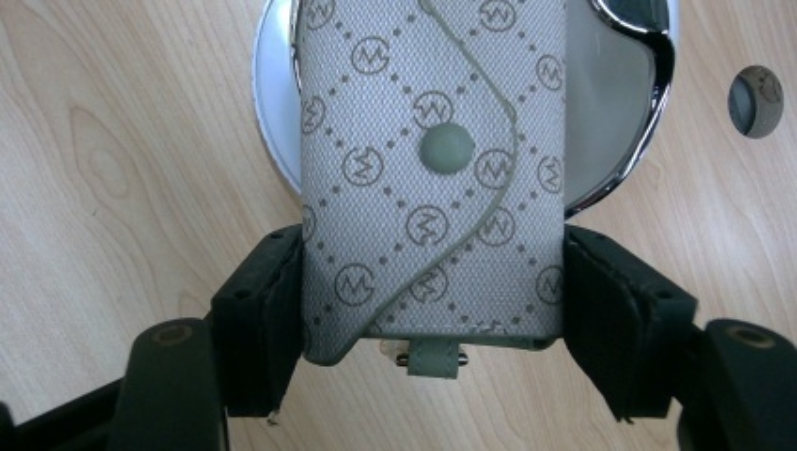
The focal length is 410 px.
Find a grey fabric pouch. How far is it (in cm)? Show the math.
Position in the image: (433, 153)
Edges: (303, 188), (561, 188)
Size in the image = 561 - 303 = 258 px
True size: about 5.4 cm
Distance = focal length * true size / size in the image = 410 * 5.4 / 258 = 8.6 cm
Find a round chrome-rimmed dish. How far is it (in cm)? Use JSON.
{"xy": [613, 113], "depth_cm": 13.9}
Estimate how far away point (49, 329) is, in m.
0.186
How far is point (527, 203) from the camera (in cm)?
8.5
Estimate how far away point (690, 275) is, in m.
0.274
